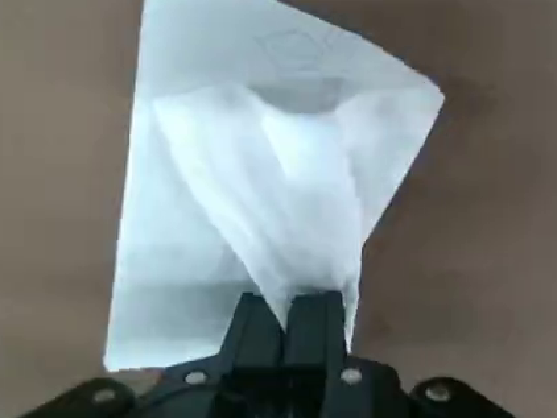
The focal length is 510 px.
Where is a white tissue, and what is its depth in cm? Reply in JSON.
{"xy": [280, 128], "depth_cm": 14.4}
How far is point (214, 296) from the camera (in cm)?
16.4
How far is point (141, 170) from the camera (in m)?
0.16
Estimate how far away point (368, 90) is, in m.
0.14
